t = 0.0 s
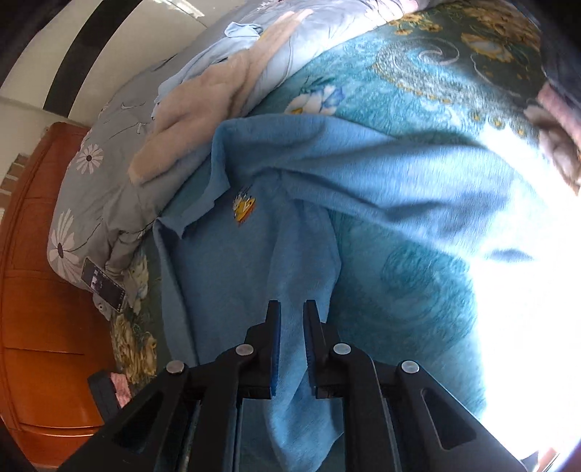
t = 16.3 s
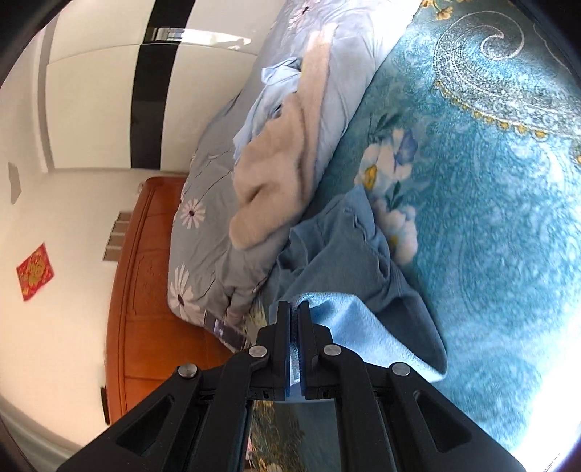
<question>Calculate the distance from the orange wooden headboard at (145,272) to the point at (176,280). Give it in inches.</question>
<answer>13.9</answer>
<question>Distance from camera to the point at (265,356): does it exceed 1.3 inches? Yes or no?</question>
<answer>yes</answer>
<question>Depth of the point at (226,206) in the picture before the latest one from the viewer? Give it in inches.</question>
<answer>12.5</answer>
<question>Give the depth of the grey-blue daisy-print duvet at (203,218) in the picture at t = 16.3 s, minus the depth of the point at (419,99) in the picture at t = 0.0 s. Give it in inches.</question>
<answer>26.1</answer>
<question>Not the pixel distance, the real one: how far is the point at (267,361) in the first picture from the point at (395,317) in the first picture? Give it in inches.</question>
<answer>5.5</answer>
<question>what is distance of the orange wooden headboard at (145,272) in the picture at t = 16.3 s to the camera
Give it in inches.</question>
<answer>37.6</answer>
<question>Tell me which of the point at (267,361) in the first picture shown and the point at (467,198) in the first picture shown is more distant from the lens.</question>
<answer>point at (467,198) in the first picture shown</answer>
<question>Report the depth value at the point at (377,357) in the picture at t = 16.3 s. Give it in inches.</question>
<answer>5.3</answer>
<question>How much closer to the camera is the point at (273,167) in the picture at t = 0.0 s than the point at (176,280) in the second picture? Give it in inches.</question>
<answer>20.4</answer>
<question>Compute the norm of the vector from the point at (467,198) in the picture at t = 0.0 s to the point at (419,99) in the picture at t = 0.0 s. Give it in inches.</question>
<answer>5.1</answer>
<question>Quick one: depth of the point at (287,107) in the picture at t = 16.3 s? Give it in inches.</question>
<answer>12.0</answer>
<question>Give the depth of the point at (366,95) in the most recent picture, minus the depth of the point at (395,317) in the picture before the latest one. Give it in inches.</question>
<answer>2.6</answer>
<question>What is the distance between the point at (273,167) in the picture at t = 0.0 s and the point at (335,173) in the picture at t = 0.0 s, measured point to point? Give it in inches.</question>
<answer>3.1</answer>
